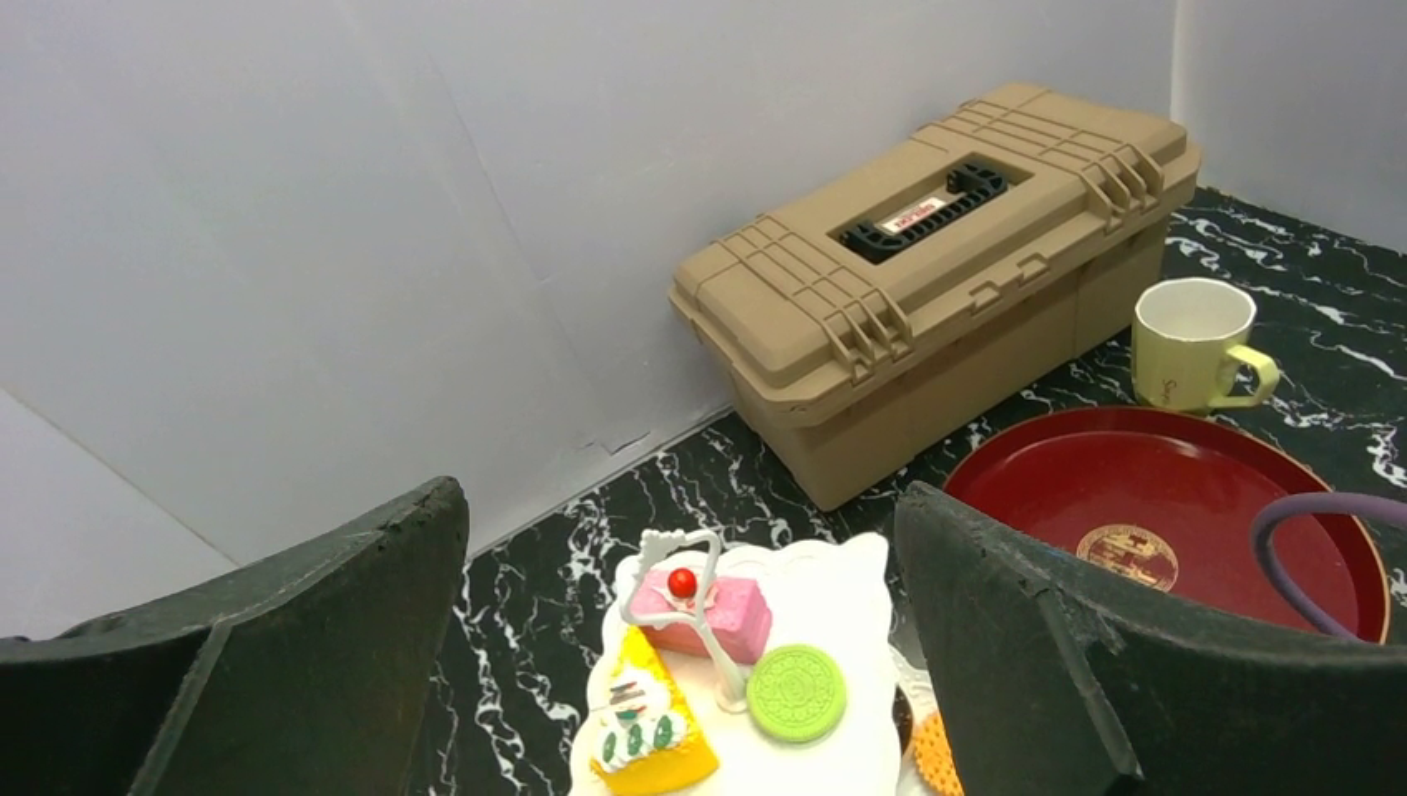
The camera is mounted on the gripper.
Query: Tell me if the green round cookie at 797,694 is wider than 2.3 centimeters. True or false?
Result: true
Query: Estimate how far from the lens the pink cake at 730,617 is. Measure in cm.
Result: Roughly 32.4 centimeters.
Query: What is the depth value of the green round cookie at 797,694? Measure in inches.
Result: The depth is 12.3 inches.
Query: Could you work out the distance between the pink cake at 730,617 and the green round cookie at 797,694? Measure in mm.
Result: approx 43 millimeters
